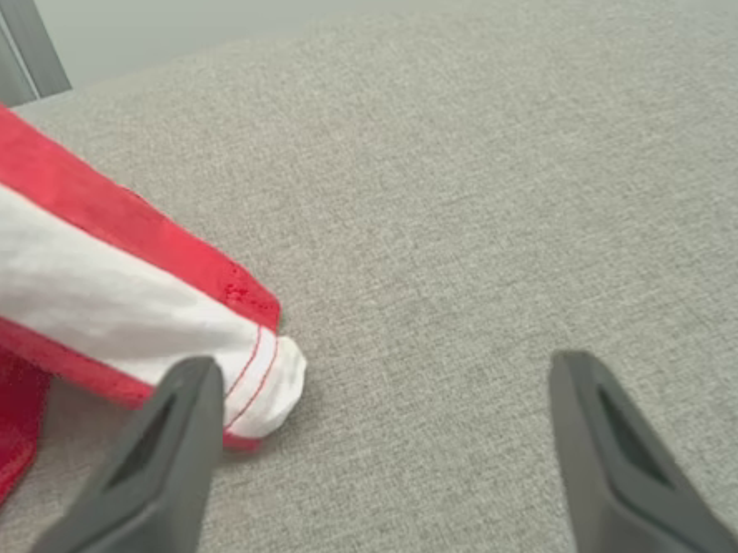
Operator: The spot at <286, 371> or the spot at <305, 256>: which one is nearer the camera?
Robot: Comparing the spot at <286, 371> with the spot at <305, 256>, the nearer to the camera is the spot at <286, 371>.
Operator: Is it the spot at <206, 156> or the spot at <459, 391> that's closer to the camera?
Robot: The spot at <206, 156> and the spot at <459, 391> differ in depth, and the closer of them is the spot at <459, 391>.
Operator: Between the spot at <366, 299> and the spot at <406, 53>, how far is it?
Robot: The estimated distance from the spot at <366, 299> to the spot at <406, 53> is 8 inches.
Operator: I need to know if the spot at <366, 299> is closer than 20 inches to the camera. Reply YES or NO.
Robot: YES
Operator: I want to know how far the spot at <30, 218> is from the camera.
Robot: The spot at <30, 218> sits 7 inches from the camera.
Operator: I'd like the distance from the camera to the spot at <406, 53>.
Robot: In camera coordinates, the spot at <406, 53> has a depth of 16 inches.
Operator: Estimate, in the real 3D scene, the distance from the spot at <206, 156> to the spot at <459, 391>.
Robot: distance from the spot at <206, 156> to the spot at <459, 391> is roughly 7 inches
